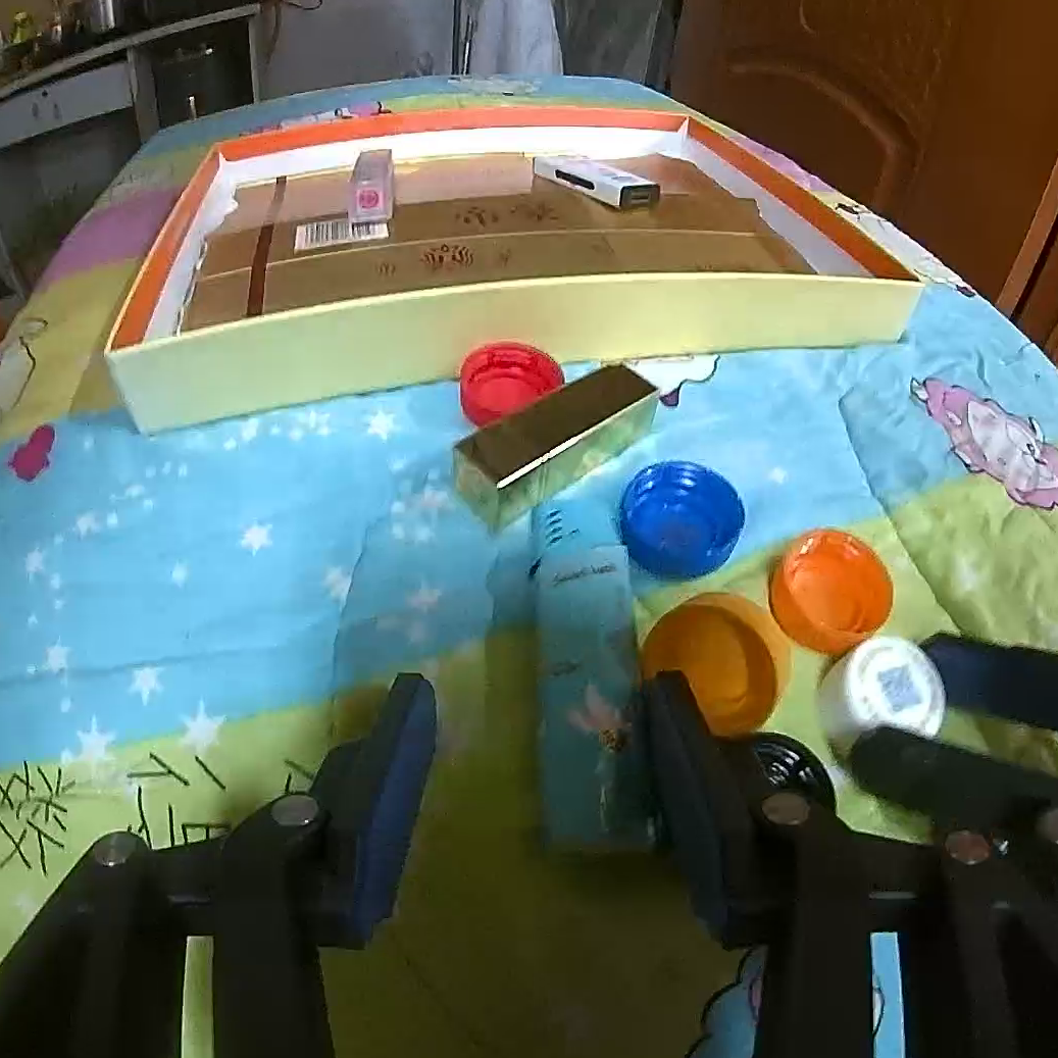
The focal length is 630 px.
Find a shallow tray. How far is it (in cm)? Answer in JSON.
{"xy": [510, 325], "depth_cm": 18.1}
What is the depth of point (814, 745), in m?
0.12
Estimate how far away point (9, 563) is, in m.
0.13
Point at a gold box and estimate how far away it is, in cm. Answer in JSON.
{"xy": [556, 443], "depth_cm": 15.6}
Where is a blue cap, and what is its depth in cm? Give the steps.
Location: (681, 519)
Edges: (618, 521), (744, 521)
Apparent size = 744 - 618 = 126 px
True size: about 3.2 cm
Distance from the camera = focal length * true size / apparent size = 630 * 3.2 / 126 = 16.0 cm
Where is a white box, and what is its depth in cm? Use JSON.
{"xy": [597, 183], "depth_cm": 27.4}
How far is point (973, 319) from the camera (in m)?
0.27
